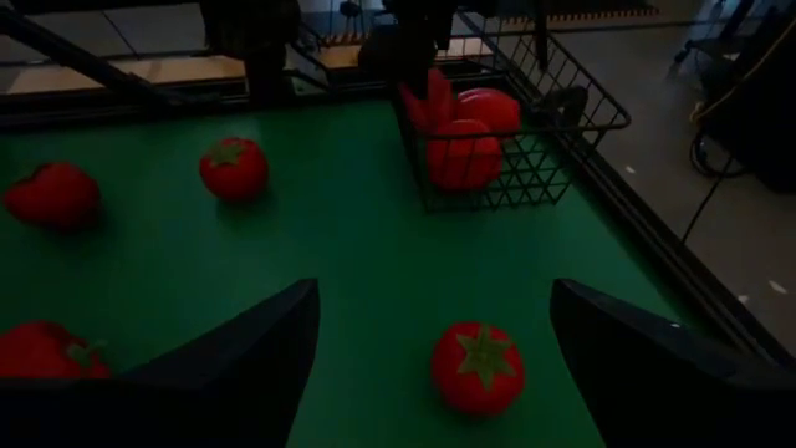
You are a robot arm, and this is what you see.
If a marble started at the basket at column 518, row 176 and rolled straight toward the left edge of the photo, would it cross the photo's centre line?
yes

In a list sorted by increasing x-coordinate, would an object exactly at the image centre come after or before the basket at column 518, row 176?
before

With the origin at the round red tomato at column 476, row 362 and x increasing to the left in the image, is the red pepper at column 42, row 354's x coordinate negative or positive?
positive

